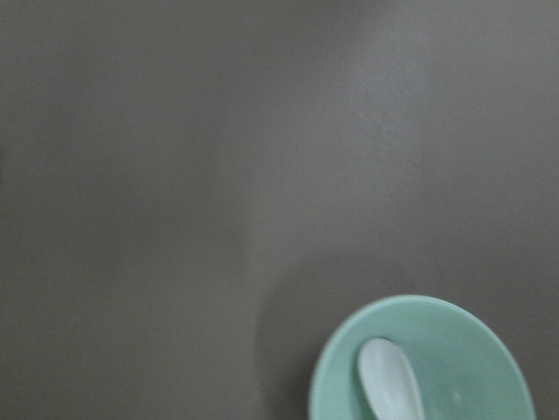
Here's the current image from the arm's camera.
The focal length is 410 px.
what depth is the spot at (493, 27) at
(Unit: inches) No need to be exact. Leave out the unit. 15
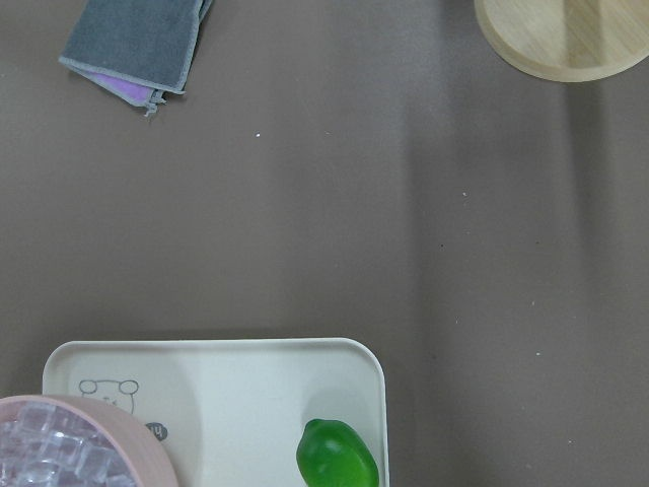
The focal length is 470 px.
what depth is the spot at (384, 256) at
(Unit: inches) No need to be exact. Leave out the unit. 15
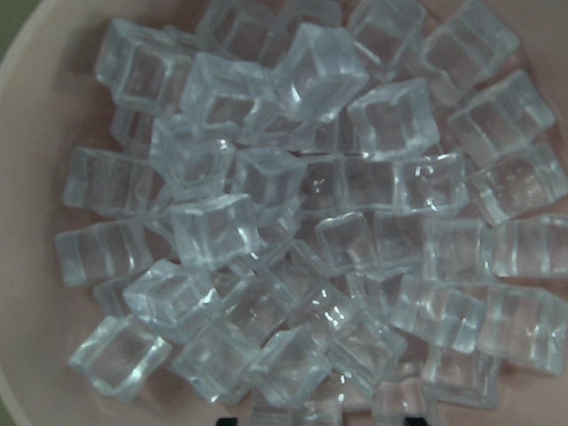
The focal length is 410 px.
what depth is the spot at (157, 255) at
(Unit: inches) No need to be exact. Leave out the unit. 6
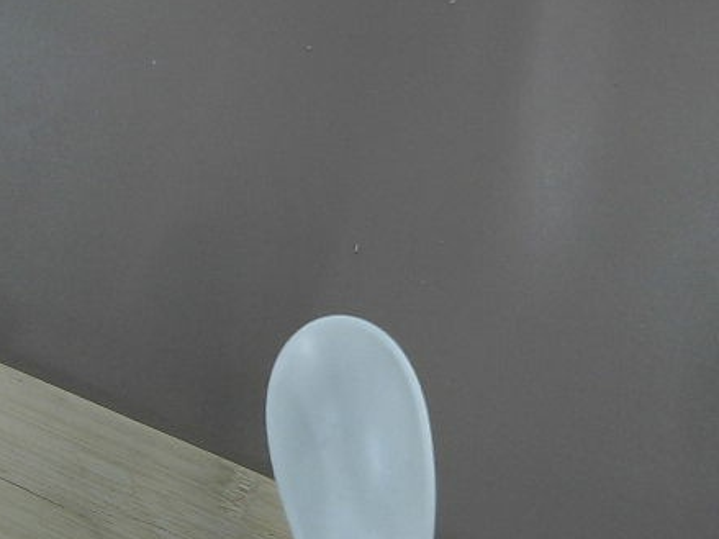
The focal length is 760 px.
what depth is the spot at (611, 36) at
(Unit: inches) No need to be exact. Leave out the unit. 17
